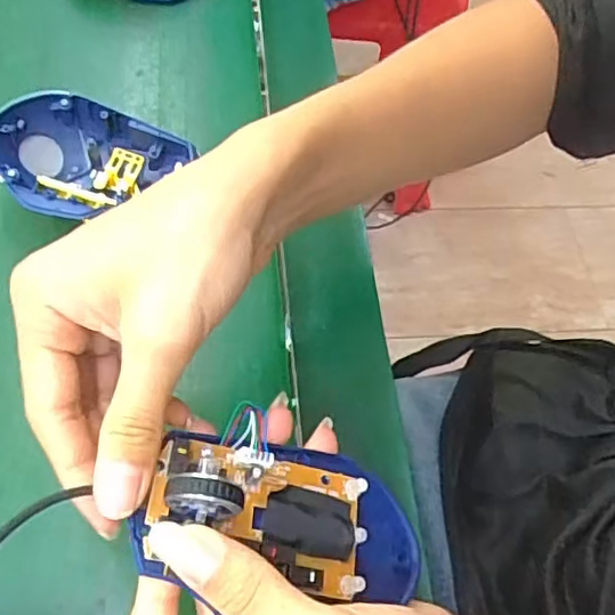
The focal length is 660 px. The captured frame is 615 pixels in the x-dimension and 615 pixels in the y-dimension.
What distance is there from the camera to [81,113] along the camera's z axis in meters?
0.378

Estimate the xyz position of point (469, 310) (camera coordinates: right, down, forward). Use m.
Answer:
(0.301, 0.006, 1.257)

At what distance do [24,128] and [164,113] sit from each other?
94mm

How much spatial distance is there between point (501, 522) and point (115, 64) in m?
0.386

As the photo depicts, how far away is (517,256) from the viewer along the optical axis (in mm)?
1341

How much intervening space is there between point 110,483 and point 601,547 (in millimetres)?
248

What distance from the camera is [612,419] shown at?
378mm

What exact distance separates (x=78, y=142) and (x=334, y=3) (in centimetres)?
63.7

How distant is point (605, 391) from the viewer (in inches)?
15.32

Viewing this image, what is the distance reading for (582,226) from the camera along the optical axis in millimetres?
1379

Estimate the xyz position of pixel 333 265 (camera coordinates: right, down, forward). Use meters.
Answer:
(0.014, -0.023, 0.364)

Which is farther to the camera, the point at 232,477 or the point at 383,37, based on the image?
the point at 383,37

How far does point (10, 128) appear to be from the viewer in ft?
1.199

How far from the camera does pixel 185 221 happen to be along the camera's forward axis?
226mm

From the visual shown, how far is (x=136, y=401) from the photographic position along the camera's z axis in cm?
21.6

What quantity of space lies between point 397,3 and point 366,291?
744 millimetres

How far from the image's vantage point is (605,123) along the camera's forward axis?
33.4cm

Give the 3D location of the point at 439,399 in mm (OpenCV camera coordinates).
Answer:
(89, 63, 455)

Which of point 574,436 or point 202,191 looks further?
point 574,436

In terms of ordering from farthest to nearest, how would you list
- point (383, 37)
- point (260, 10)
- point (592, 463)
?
point (383, 37) → point (260, 10) → point (592, 463)

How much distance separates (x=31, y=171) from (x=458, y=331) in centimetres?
96.5

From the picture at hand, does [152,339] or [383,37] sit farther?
[383,37]

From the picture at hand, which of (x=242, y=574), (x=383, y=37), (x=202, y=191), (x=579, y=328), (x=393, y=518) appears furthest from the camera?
(x=579, y=328)
